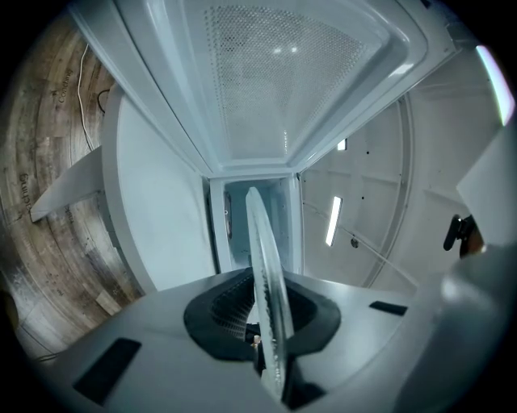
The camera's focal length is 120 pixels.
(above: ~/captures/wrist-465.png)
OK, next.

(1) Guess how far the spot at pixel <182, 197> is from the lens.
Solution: around 7.4 inches
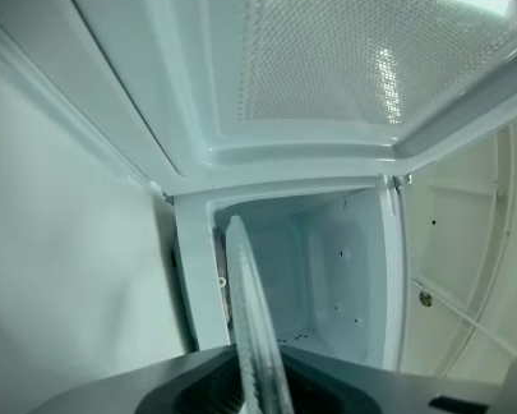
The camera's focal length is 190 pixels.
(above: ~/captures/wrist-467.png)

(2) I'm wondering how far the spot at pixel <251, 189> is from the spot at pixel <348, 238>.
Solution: around 7.0 inches
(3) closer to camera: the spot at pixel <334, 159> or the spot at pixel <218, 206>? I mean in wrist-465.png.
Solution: the spot at pixel <218, 206>
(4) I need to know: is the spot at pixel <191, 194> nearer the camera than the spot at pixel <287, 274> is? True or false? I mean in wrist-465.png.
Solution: false
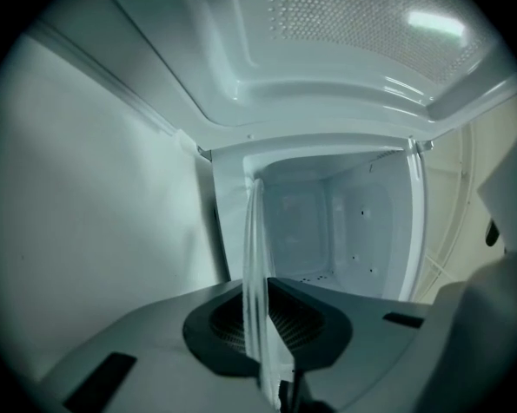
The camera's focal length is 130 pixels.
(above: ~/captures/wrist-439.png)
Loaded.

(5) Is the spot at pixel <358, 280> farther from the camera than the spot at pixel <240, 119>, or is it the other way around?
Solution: the spot at pixel <358, 280>
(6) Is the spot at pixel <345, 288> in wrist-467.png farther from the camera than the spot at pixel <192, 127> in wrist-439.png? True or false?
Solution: true
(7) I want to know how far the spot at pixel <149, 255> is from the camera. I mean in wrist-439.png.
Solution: around 2.4 inches
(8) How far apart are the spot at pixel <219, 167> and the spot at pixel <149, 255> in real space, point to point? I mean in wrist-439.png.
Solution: around 3.2 inches
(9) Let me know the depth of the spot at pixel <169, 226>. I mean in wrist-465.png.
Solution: around 5.7 inches
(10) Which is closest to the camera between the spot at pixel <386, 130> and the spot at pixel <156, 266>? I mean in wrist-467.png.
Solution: the spot at pixel <386, 130>
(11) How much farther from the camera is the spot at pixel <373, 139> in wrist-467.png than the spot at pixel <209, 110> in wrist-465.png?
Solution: 1.0 inches
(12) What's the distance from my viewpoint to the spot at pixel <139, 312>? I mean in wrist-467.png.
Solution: around 4.2 inches
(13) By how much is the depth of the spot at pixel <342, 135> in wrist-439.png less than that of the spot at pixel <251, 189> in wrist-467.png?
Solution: 3.1 inches
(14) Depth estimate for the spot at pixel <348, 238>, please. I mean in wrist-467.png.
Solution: around 10.5 inches
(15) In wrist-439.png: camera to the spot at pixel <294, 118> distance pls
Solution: around 2.6 inches
